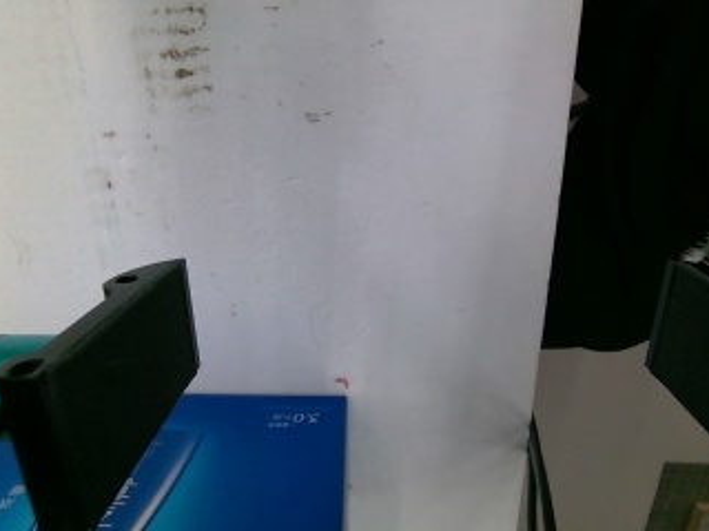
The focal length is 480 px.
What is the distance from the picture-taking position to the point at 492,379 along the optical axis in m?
0.357

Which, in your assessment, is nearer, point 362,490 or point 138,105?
point 138,105

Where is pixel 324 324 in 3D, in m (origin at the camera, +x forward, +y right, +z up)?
(0.343, -0.021, -0.042)

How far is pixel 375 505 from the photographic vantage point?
1.287ft

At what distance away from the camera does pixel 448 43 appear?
288 mm

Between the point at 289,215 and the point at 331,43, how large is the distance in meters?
0.109

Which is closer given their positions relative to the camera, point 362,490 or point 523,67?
point 523,67

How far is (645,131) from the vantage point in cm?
37.0

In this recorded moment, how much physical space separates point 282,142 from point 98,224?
132 mm

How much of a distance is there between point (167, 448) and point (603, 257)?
0.363 metres

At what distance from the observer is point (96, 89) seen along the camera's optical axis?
29.6 cm

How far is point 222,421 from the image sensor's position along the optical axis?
0.329 meters

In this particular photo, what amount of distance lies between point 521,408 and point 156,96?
1.100 feet

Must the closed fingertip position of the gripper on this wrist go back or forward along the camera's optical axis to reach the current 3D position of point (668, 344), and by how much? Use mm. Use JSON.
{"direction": "back", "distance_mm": 20}

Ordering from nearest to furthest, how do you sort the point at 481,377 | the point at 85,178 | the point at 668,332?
the point at 668,332, the point at 85,178, the point at 481,377

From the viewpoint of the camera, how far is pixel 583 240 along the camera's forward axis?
0.399 meters

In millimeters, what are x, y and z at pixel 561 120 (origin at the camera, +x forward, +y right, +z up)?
(301, 133, 93)

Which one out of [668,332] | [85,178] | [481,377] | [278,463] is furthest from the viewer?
[481,377]

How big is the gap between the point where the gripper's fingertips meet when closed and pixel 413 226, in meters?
0.214

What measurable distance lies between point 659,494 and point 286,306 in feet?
4.652

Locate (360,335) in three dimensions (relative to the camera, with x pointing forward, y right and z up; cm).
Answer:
(34.6, 0.4, -5.0)

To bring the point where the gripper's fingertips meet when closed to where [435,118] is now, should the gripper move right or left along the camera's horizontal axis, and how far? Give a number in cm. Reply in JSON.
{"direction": "right", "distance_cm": 3.6}

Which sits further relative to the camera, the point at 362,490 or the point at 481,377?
the point at 362,490

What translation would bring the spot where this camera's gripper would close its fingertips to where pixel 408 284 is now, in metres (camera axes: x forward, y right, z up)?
(0.223, 0.022, -0.011)

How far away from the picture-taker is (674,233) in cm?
38.4

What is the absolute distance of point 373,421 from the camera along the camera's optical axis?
36.8cm

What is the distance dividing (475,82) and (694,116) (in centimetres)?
18.1
